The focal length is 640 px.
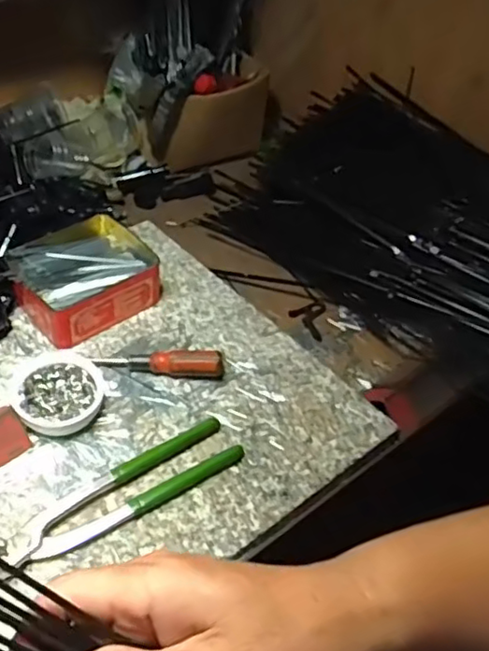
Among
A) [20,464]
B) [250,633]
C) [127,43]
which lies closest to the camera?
[250,633]

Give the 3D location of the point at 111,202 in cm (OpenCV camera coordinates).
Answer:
(-16.3, -15.1, 76.6)

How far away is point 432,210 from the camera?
692 millimetres

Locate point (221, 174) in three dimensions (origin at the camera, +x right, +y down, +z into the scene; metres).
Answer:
(-0.032, -0.192, 0.813)

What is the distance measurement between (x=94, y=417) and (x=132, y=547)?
11.4 cm

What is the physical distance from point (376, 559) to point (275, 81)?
2.602ft

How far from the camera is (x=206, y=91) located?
0.76 metres

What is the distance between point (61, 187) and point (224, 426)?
0.36 meters

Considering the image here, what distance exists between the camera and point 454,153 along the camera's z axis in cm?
69.9

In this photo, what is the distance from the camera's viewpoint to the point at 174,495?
476 mm

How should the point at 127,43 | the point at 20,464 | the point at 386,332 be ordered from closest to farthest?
the point at 20,464 < the point at 386,332 < the point at 127,43

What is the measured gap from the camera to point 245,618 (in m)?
0.23

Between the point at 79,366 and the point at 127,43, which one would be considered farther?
the point at 127,43

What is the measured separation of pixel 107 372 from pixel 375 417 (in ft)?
0.76

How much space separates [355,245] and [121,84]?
34.9 cm

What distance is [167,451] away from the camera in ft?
1.63

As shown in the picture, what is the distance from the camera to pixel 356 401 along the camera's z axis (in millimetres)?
564

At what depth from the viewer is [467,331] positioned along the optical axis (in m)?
0.64

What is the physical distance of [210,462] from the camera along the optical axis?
498 millimetres

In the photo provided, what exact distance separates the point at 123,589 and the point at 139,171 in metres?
0.65

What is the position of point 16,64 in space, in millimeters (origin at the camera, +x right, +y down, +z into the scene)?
(-313, -359, 845)

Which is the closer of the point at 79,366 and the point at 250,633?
the point at 250,633

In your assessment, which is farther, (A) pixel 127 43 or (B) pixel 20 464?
(A) pixel 127 43
